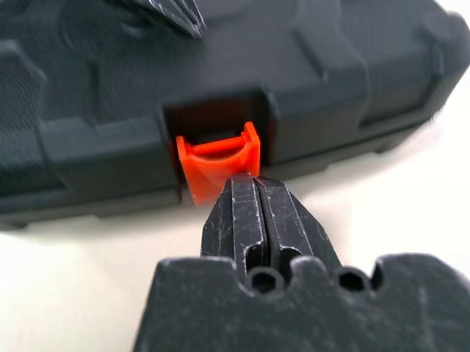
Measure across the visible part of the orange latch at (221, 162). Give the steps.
Actual size ≈ 2.5 cm
Opposite edges: (183, 171), (260, 154)
Size in pixels = √((260 − 183)² + (171 − 154)²) = 79 px
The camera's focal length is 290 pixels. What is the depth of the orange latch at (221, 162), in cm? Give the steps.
Distance from the camera = focal length × actual size / size in pixels = 290 × 2.5 / 79 = 9.2 cm
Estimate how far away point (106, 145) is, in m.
0.088
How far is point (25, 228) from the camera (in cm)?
12.5
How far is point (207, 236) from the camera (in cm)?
6.6
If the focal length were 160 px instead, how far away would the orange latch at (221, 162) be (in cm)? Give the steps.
Distance from the camera = focal length × actual size / size in pixels = 160 × 2.5 / 79 = 5.1 cm
